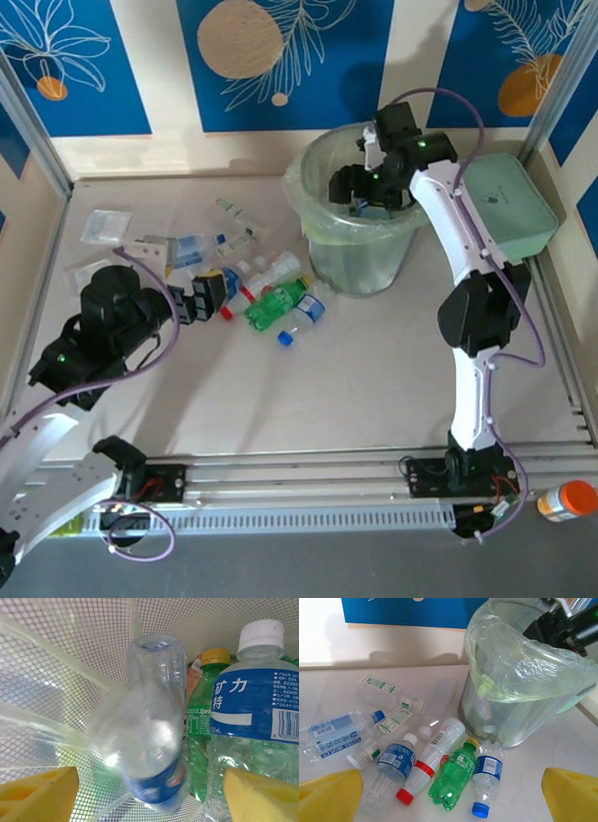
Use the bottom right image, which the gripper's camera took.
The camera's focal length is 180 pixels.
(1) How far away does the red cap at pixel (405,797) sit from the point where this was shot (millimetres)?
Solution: about 327 millimetres
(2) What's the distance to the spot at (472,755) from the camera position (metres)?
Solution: about 0.388 metres
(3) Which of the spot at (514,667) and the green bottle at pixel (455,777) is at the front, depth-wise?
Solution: the spot at (514,667)
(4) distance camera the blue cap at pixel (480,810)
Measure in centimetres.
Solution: about 33.5 centimetres
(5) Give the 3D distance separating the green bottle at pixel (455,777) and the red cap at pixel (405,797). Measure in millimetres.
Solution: about 97 millimetres
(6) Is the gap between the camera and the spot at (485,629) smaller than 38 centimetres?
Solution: yep
